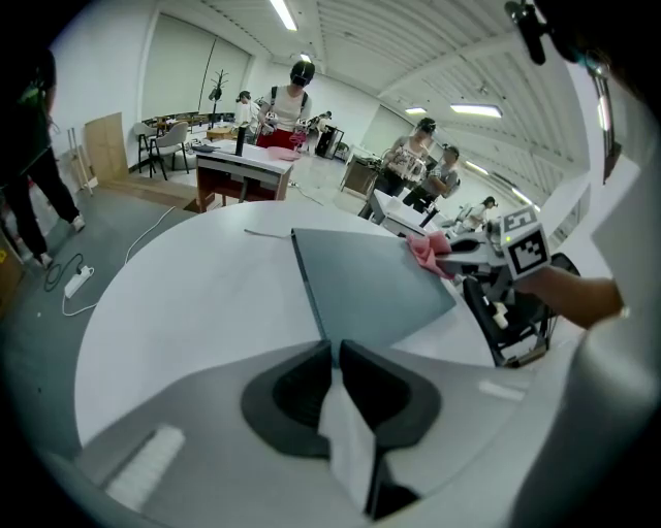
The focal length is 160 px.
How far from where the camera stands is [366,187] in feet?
10.050

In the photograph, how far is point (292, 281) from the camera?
0.148 metres

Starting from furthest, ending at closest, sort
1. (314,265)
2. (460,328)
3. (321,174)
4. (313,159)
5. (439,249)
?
(313,159) → (321,174) → (439,249) → (460,328) → (314,265)

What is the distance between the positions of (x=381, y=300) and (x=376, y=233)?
0.160 metres

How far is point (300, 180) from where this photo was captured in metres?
2.691

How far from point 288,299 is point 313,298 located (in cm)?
2.2

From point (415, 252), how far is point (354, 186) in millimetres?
3261

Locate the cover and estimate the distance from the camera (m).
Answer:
[367, 283], 0.157 m

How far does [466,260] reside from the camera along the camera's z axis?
0.197 m

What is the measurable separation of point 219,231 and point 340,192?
322.4 centimetres

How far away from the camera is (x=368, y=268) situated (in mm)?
171

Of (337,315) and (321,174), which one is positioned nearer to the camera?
(337,315)

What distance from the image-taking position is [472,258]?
0.191m

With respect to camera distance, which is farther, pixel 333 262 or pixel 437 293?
pixel 437 293

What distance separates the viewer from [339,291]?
5.75 inches

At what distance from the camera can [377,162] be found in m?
2.626

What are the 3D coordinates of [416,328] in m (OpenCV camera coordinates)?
(0.092, 0.073, 0.154)

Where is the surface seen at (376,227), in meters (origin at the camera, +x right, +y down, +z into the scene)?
(0.084, -0.070, 0.298)
